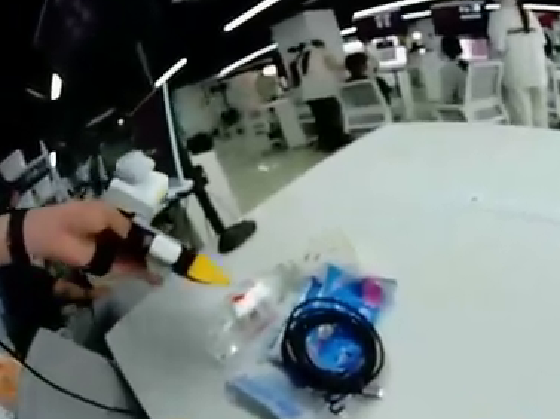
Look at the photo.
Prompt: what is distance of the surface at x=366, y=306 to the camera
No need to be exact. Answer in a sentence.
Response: I'd say 35 centimeters.

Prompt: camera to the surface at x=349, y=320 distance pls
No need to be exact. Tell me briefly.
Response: 32 centimeters or so.

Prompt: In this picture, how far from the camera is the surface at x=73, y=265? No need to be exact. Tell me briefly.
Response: 30 centimeters from the camera.

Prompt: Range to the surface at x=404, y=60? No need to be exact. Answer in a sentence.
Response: It's roughly 322 centimeters from the lens.

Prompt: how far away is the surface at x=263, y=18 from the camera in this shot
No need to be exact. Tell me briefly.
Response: Roughly 472 centimeters.

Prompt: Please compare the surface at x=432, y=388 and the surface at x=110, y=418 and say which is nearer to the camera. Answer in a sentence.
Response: That would be the surface at x=432, y=388.

